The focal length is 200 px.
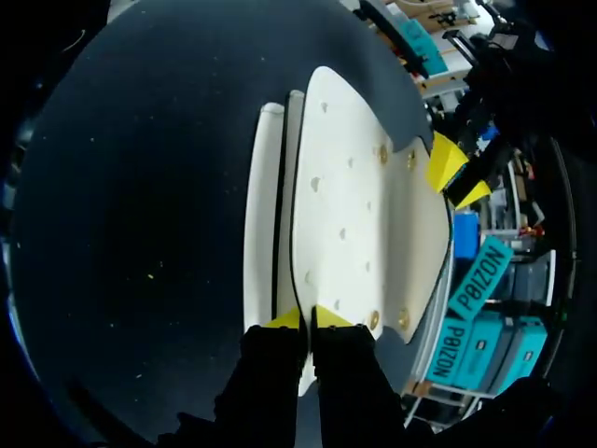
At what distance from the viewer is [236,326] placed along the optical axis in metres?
0.120

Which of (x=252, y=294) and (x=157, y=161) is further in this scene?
(x=252, y=294)

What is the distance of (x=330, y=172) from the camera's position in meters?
0.118

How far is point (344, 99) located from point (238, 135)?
86mm

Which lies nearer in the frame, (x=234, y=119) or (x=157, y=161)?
(x=157, y=161)

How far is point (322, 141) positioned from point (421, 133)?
438mm

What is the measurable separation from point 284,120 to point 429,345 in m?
0.992

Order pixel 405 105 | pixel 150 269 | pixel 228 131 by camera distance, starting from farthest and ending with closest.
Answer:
pixel 405 105 > pixel 228 131 > pixel 150 269

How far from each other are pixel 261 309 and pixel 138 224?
3.94 inches

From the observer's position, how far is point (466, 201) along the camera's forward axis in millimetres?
129

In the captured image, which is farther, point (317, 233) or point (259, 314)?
point (259, 314)

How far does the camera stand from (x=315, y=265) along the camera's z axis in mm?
109

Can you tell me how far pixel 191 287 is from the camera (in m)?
0.102

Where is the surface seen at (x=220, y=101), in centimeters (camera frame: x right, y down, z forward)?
(-6.3, -9.4, 10.9)

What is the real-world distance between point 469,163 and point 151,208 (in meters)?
0.233

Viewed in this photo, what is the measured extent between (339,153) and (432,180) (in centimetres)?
7.5

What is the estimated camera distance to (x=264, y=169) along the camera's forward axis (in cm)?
13.6

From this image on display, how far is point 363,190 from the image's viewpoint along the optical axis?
0.148 m

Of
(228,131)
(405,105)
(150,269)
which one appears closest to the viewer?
(150,269)

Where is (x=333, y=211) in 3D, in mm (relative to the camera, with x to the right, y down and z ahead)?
(15, -13, 120)

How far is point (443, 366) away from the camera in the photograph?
24.34 inches

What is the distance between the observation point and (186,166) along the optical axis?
9.9cm

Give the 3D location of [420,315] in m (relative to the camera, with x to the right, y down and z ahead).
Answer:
(0.098, 0.073, 0.144)
